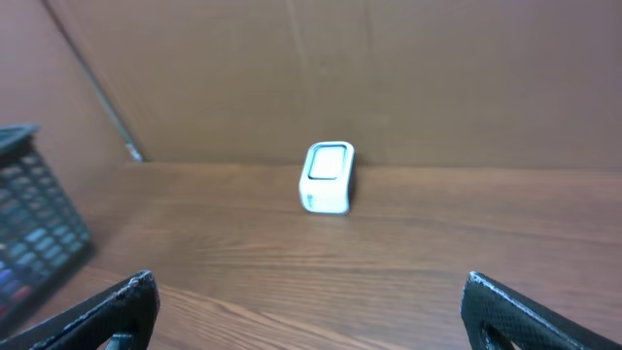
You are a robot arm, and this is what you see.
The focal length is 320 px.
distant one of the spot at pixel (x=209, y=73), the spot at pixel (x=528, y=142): the spot at pixel (x=209, y=73)
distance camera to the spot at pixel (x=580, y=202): 47.4 centimeters
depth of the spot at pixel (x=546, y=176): 53.6 centimeters
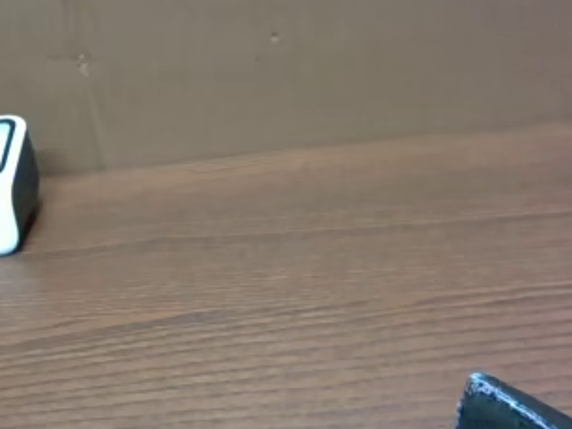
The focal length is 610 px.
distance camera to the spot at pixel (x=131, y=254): 47.7 centimeters
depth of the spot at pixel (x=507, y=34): 59.2 centimeters
